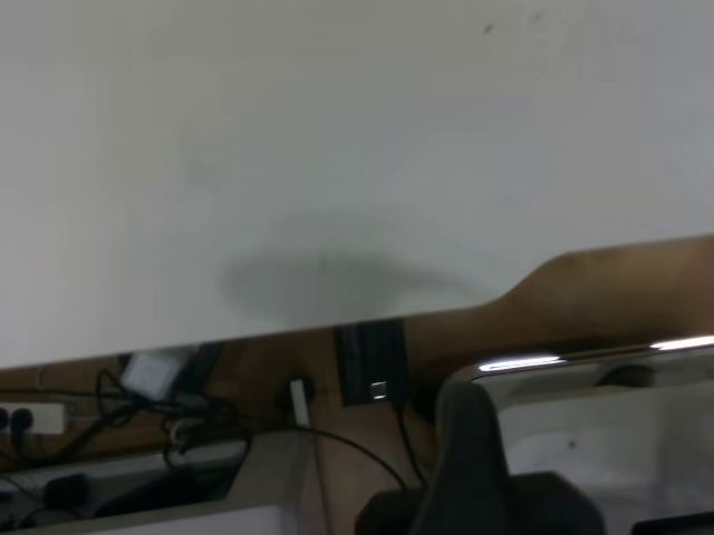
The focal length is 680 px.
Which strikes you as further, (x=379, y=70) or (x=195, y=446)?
(x=195, y=446)

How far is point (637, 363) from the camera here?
0.961 meters

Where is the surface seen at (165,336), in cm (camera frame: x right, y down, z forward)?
(-11.4, 3.5, 39.4)

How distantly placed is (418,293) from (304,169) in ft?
0.320

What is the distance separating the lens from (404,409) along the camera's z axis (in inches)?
51.07

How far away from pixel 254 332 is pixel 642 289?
106.8 centimetres

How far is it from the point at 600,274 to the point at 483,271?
964mm

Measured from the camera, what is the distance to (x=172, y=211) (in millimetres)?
391

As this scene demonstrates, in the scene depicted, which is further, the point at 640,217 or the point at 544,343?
the point at 544,343

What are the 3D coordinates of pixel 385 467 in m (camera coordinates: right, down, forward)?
(0.040, 0.366, 1.304)

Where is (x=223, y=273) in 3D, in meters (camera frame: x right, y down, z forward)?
(-0.081, -0.001, 0.393)

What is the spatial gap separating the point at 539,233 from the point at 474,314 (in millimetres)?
907

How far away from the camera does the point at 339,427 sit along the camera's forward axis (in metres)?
1.295

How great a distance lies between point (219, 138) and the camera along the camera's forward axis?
390 mm

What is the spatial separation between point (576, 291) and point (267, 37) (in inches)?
40.21

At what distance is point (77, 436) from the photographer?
1.290m

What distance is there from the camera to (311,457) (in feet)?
4.236

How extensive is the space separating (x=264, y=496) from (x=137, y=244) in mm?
585

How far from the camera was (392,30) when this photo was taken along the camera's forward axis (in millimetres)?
391

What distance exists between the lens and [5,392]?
1285 mm
